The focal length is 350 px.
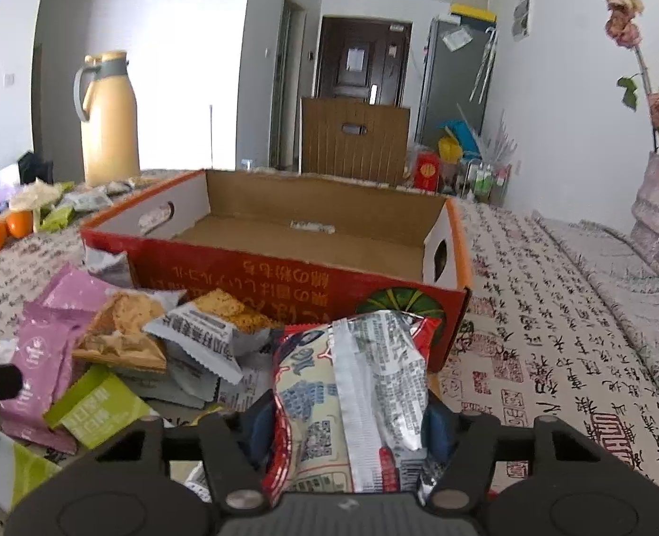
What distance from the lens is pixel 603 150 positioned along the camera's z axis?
2.755 feet

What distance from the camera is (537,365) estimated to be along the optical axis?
245 millimetres

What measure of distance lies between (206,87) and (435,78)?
1890 mm

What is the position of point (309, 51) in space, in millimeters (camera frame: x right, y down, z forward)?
(-288, -2814, 3924)

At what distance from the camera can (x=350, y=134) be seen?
1190mm

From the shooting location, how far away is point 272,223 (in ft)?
1.502

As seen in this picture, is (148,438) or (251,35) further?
(251,35)

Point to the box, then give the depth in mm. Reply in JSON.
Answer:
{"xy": [301, 285], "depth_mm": 224}

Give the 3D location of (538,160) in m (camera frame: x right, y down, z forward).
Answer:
(0.971, -0.544, 1.399)

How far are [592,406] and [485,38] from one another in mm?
3150

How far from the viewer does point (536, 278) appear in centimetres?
38.8

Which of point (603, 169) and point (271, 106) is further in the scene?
point (271, 106)

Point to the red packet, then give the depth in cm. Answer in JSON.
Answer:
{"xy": [353, 398], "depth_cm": 11.5}

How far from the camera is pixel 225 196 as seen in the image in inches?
18.21

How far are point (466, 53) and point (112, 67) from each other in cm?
280.1

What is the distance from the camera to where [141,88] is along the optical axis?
2.580 m

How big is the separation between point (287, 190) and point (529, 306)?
31.8 centimetres

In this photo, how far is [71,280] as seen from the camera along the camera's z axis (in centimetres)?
22.9

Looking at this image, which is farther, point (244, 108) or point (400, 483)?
point (244, 108)
